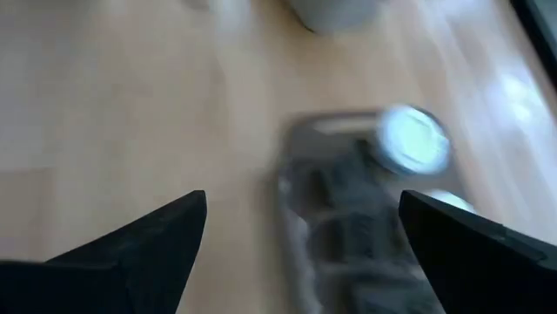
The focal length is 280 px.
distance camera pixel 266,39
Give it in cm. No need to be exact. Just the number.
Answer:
31
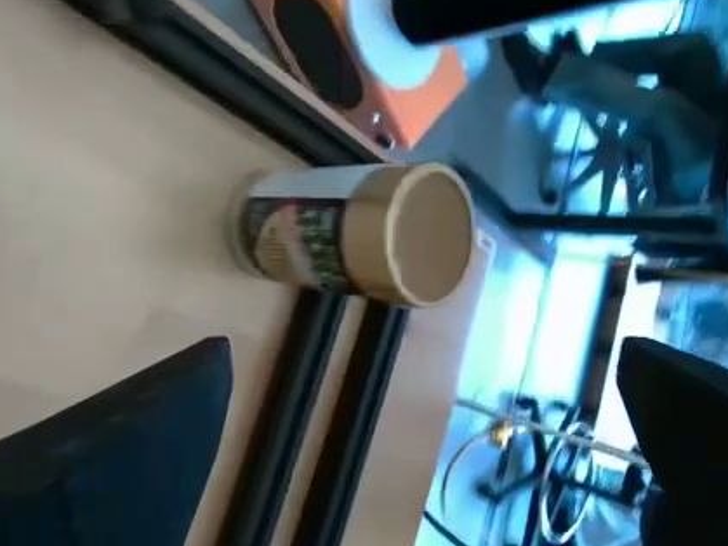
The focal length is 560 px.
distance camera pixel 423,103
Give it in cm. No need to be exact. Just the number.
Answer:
131
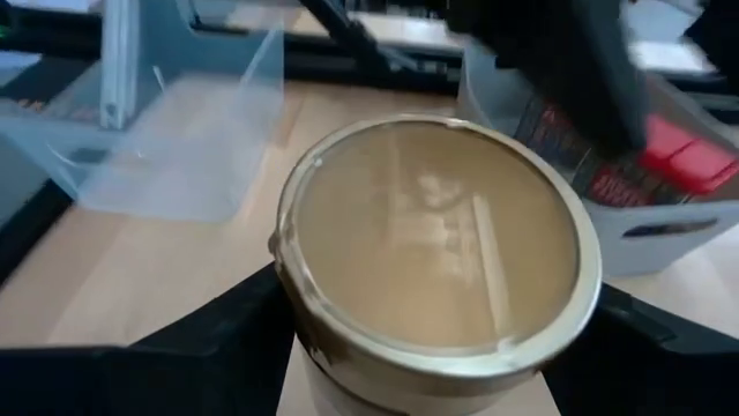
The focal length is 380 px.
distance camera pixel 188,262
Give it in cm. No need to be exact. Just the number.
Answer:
25
